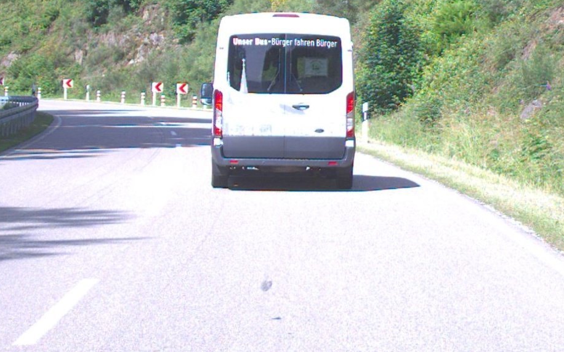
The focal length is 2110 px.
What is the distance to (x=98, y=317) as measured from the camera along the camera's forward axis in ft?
44.3

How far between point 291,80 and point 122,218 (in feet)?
19.5

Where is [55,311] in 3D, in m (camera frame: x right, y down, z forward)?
(-1.48, 0.88, 13.85)

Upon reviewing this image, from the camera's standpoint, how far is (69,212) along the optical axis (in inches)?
942

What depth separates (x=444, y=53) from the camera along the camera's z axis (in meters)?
67.8

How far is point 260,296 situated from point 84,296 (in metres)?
1.24

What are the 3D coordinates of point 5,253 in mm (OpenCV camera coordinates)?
(-2393, 665, 18452)

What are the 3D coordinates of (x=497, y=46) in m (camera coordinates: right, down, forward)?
(6.18, -3.70, 60.38)

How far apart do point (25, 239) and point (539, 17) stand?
40.1 m

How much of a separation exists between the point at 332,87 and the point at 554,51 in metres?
22.9

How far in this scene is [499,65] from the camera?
194 feet

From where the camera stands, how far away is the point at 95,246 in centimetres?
1930

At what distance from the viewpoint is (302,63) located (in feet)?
93.0

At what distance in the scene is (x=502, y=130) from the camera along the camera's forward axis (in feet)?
143

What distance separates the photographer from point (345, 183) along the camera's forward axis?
30.5 meters

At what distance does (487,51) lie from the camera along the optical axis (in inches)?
2553
